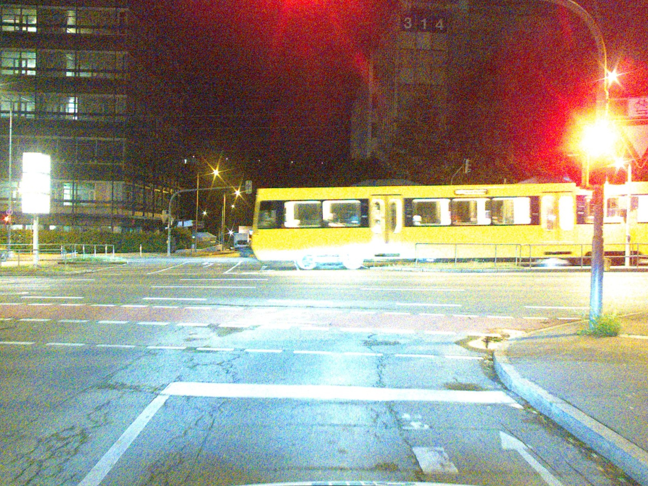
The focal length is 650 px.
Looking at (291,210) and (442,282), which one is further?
(291,210)

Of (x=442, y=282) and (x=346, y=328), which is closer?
(x=346, y=328)

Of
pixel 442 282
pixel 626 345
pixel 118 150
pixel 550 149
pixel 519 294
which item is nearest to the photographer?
pixel 626 345

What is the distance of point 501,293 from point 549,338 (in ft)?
25.9

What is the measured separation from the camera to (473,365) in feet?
26.7

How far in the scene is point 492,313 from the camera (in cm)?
1402

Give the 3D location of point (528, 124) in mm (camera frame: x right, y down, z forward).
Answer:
(17000, -9407, 54147)

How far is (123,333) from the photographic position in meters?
10.4

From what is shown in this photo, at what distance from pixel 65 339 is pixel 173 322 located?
86.6 inches

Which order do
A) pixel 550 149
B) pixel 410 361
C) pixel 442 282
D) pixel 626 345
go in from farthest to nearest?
pixel 550 149
pixel 442 282
pixel 626 345
pixel 410 361

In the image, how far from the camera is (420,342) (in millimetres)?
9875

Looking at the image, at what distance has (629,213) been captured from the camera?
26710 millimetres

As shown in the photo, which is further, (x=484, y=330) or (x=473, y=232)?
(x=473, y=232)

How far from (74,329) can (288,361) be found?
4.44 m

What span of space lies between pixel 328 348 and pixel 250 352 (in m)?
1.17

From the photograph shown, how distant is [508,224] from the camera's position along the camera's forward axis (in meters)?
29.9

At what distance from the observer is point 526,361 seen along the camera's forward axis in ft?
25.9

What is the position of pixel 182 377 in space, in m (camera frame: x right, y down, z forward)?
(-1.55, 1.41, 7.20)

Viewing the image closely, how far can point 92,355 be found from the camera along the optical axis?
8537 millimetres

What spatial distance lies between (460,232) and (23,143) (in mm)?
47788

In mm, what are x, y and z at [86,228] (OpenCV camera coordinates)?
(-22687, -1334, 62548)

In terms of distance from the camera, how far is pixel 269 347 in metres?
9.32

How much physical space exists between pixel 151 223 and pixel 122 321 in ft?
201
